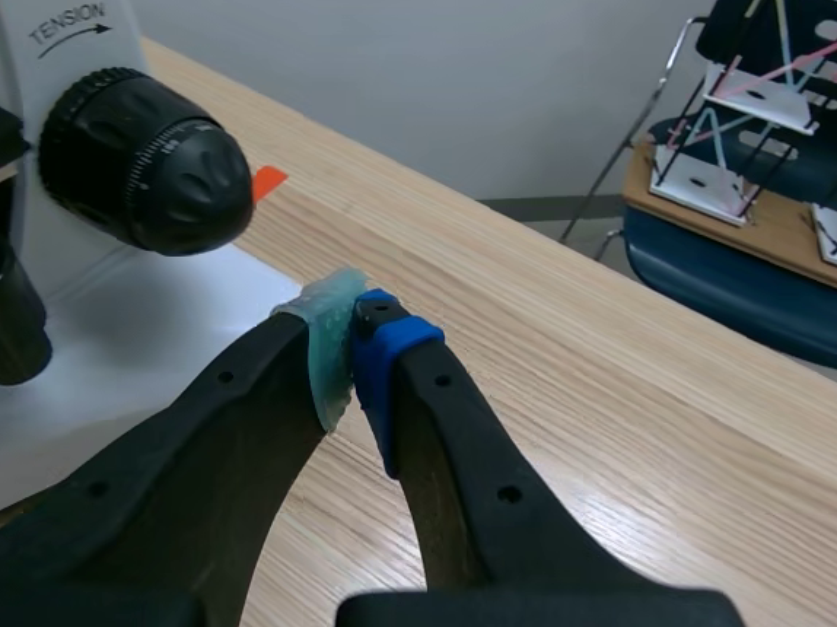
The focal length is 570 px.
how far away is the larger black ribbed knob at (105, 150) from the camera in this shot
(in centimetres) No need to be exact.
17cm.
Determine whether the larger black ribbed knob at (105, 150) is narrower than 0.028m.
No.
